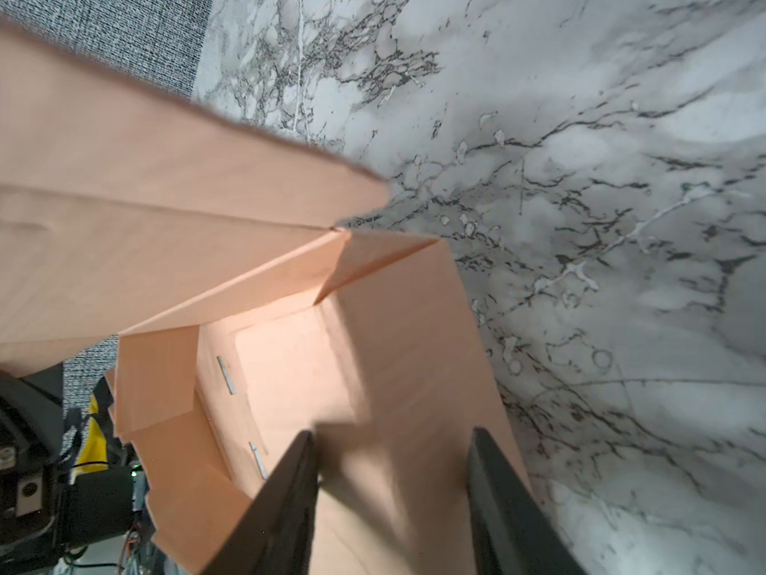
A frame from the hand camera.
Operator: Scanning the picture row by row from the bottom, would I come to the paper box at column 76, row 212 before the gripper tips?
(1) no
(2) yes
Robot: (1) no
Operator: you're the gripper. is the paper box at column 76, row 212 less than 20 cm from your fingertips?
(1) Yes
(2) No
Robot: (1) Yes
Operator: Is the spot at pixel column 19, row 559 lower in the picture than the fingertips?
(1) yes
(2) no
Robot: (1) yes
